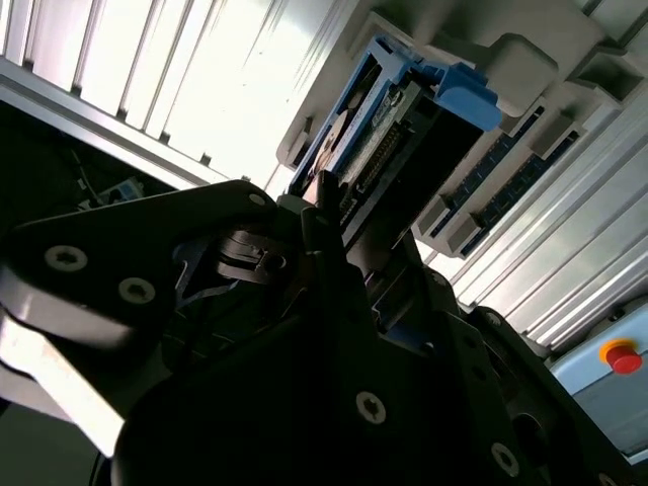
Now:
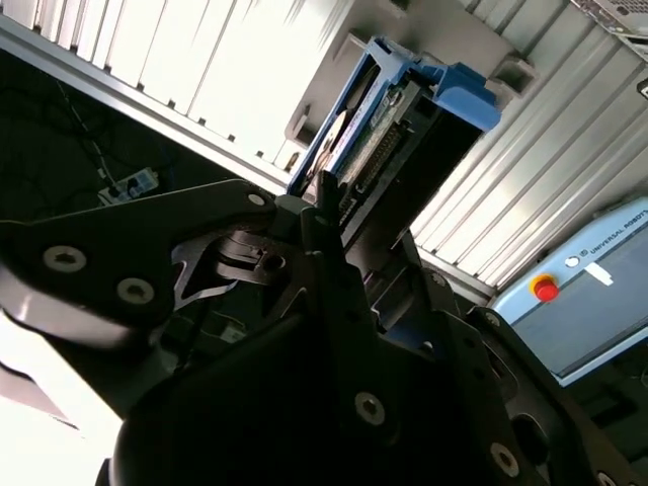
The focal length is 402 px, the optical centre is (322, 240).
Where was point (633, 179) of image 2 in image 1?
out of view
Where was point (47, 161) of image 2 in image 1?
[20, 171]
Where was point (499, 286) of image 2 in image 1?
[554, 345]
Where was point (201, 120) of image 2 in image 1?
[163, 138]
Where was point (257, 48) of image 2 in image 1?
[237, 37]
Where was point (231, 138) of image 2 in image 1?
[205, 160]
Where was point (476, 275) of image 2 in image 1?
[526, 333]
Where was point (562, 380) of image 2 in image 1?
[630, 459]
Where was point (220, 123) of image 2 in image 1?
[188, 141]
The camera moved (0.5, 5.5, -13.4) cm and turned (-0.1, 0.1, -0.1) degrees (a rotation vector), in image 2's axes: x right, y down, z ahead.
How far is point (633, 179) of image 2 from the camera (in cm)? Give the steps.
In image 1: out of view, so can't triangulate
Depth by eye ≈ 51.1 cm
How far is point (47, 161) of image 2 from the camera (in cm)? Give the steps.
In image 1: (20, 171)
Lens distortion: small
With the camera's turn undone = (20, 171) rotated by (0.1, -0.1, 0.1) degrees = (19, 170)
Parallax in x = 19 − 47 = -28 px
Pixels from centre = 19 − 322 = -303 px
Depth = (focal length × move right − pixels from centre × move ahead) / parallax = (402 × 0.5 − (-303) × (-13.4)) / (-28) = (201 − 4060.2) / (-28) = -3859.2 / (-28) = 137.8 cm
